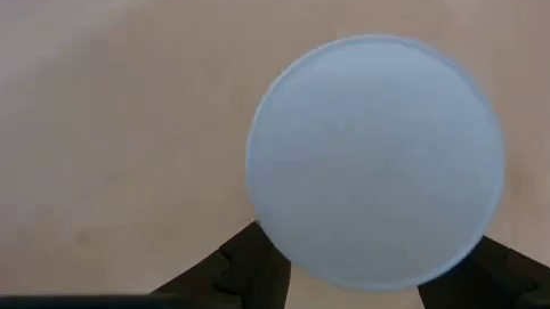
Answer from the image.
Find the depth of the surface at <542, 29>. Report lengths in centimetres. Round it. Don't use digits.
Twelve centimetres
For the surface at <515, 188> and the surface at <475, 173>, how much farther from the camera is the first, in centimetres? Round it. Don't use digits.
Six centimetres
distance from camera to the surface at <395, 293>, in centimetres? Round it. Don't use digits.
Thirteen centimetres
If you measured straight from the surface at <301, 46> to the surface at <492, 68> with a ruler, what would you get, in centimetres? Round it. Don't use digits.
Seven centimetres
Find the real distance, not the image one, between the surface at <542, 29> and the surface at <515, 188>. Report lengths in centimetres. Round it. Don't use digits.
Six centimetres
Tell me how far into the scene the surface at <301, 46> sits, measured from the camera. Report lengths in centimetres. Round it. Don't use digits.
Thirteen centimetres
